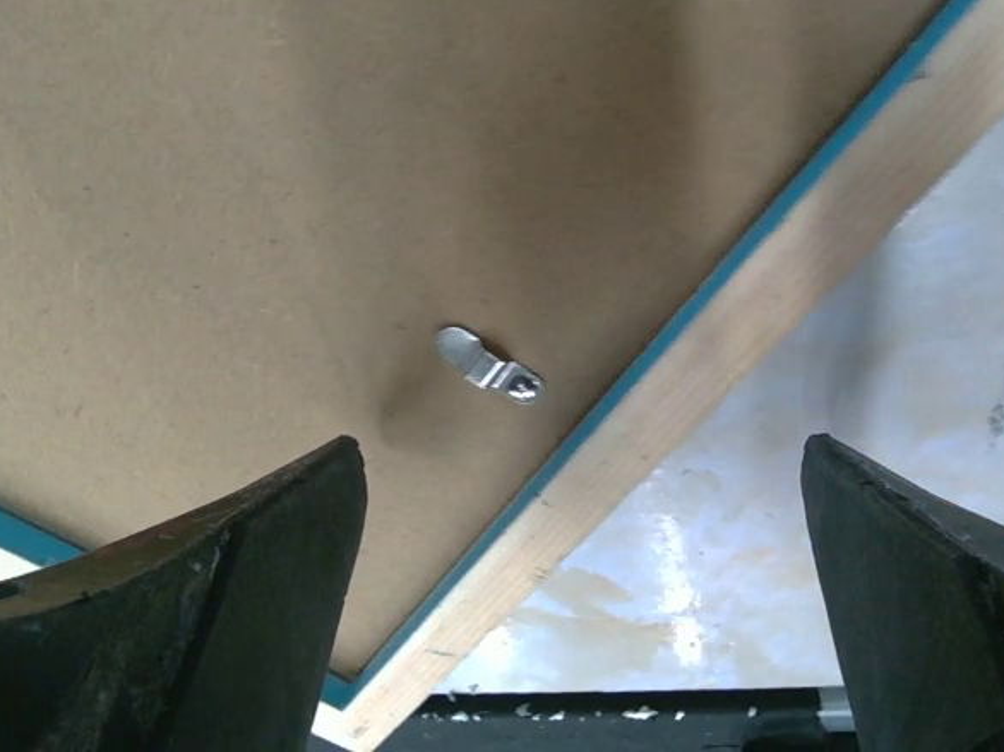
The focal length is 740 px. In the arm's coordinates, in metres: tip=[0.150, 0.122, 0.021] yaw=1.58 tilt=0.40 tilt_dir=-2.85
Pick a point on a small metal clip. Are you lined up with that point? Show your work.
Small metal clip: at (494, 374)
Going straight down, the gripper lands at: (584, 446)
Offset right in the image ≈ -0.020 m
Offset up in the image ≈ 0.010 m
Image right, in the arm's axes = (cos(yaw), sin(yaw)) = (cos(1.58), sin(1.58)) = (-0.009, 1.000)
Image up, in the arm's axes = (-sin(yaw), cos(yaw)) = (-1.000, -0.009)
Move = offset right × image right + offset up × image up = -0.020 × (-0.009, 1.000) + 0.010 × (-1.000, -0.009) = (-0.010, -0.020) m
New position = tip + move = (0.150, 0.122) + (-0.010, -0.020) = (0.140, 0.102) m
Length of the move = √((-0.010)² + (-0.020)²) = 0.022 m
Lined up (within 0.02 m)? 0.022 ≥ 0.02, so no
